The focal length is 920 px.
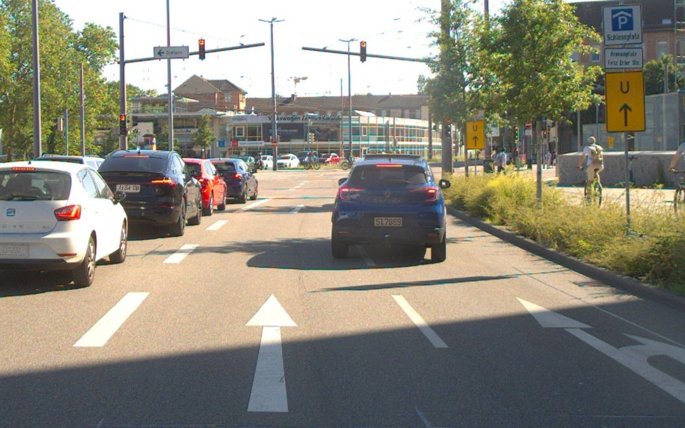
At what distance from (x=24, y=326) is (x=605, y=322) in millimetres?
5508

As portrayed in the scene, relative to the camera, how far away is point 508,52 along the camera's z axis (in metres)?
20.2

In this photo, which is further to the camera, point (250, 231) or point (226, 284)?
point (250, 231)

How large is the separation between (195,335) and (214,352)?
73cm

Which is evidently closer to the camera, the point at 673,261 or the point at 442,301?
the point at 442,301

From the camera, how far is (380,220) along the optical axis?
13.9 meters

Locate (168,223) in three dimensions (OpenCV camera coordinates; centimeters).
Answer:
(-338, 18, 1767)

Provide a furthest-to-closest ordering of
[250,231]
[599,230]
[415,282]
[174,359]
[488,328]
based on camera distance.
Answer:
1. [250,231]
2. [599,230]
3. [415,282]
4. [488,328]
5. [174,359]

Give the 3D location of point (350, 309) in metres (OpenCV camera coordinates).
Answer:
(0.07, 0.95, 9.58)

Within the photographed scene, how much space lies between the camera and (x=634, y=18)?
1397cm

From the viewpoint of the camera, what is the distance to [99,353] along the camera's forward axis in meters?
7.23

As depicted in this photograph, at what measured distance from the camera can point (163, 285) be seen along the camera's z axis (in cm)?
1102

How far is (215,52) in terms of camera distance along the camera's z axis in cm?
3870

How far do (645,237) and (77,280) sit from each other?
24.8ft

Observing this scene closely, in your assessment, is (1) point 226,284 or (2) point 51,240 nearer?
(2) point 51,240

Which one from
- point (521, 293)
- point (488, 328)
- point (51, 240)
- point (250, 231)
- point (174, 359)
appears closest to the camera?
point (174, 359)

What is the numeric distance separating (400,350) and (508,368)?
0.94m

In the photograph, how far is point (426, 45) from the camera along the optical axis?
3191cm

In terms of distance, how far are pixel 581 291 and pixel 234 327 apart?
4.86 meters

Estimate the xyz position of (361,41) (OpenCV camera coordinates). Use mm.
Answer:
(809, -6993, 38798)

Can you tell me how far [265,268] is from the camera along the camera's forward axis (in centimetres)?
1287

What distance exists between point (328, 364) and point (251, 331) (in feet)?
4.23

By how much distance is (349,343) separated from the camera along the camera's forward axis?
7.86 m
